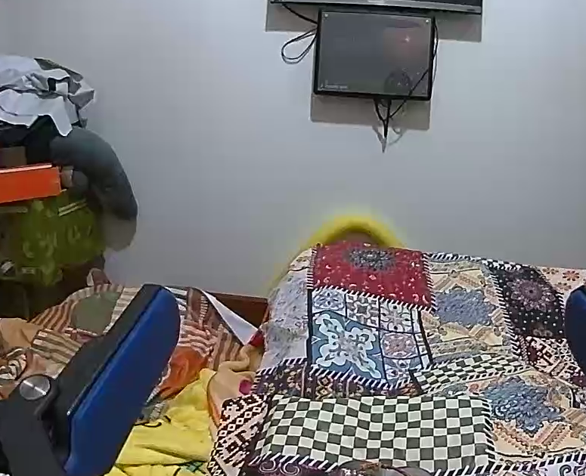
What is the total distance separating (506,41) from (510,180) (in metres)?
0.506

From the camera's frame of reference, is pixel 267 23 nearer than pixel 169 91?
Yes

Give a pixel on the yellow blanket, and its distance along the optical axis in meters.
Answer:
[151, 471], 0.495 meters

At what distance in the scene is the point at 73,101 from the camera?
150.2cm

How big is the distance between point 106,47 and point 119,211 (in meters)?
0.638

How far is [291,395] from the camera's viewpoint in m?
0.661

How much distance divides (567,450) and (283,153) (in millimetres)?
1389

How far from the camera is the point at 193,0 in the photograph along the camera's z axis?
152.5 cm

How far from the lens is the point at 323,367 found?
0.704 metres

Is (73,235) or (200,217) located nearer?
(73,235)

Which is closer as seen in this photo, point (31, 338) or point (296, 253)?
point (31, 338)

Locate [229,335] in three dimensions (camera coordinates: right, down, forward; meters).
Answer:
(-0.157, 0.239, 1.111)

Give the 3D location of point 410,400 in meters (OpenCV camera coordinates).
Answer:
(0.135, 0.204, 0.534)

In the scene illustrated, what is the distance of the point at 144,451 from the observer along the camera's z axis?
1.674 feet

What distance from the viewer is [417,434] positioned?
479 mm

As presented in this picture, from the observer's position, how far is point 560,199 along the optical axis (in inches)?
60.64

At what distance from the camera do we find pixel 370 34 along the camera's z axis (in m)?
1.402

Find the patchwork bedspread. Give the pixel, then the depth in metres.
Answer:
(446, 350), 0.763 metres

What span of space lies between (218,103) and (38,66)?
0.718 m
